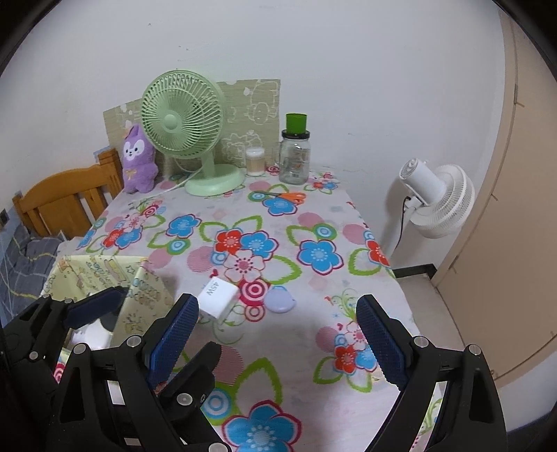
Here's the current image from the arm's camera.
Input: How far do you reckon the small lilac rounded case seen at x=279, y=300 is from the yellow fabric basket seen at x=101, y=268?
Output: roughly 0.270 meters
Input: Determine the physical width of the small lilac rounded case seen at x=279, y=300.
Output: roughly 0.041 meters
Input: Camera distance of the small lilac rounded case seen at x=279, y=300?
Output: roughly 0.297 meters
